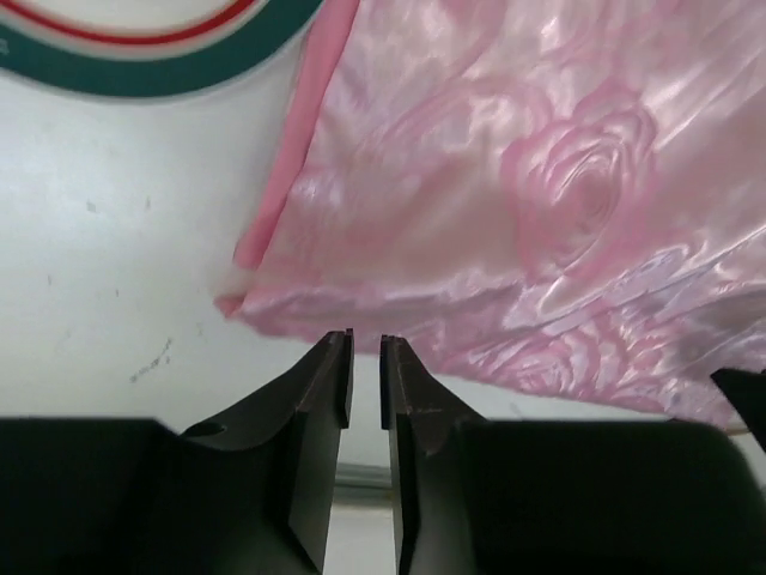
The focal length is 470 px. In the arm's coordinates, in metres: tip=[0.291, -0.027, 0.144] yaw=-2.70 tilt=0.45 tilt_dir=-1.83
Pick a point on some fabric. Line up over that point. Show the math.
Fabric: at (522, 192)
Where the gripper would land: (302, 205)
Error right in the image: about 0.134 m
Error up in the image: about -0.005 m (as if seen from straight overhead; perspective puts the point's pixel above the landing spot)
Image right, in the arm's axes = (cos(yaw), sin(yaw)) = (cos(-2.70), sin(-2.70)) = (-0.904, -0.427)
Image up, in the arm's axes = (-sin(yaw), cos(yaw)) = (0.427, -0.904)
Move = error right * image right + error up * image up = 0.134 * (-0.904, -0.427) + (-0.005) * (0.427, -0.904) = (-0.123, -0.053) m
New position = tip + move = (0.291, -0.027) + (-0.123, -0.053) = (0.168, -0.080) m
Length of the move = sqrt((-0.123)^2 + (-0.053)^2) = 0.134 m
Already lined up (within 0.02 m)? 0.134 >= 0.02, so no
